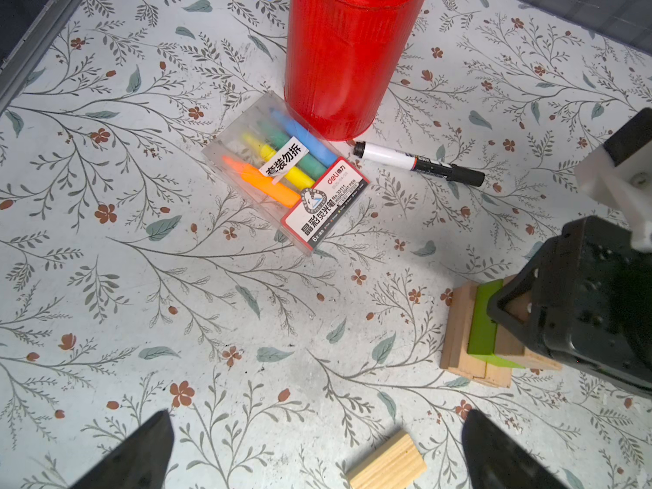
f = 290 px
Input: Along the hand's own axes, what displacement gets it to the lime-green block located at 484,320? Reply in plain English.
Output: The hand-frame displacement from the fingertips to the lime-green block located at 484,320 is 14.2 cm to the right, 6.4 cm down and 13.5 cm forward.
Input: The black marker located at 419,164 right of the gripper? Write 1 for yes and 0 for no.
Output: 1
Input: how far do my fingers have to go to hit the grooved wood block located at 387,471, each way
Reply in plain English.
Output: Expressed in the hand's own frame, the displacement to the grooved wood block located at 387,471 is 5.8 cm to the right, 15.9 cm down and 7.7 cm forward.
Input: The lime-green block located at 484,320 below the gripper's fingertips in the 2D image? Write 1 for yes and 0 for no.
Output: 0.
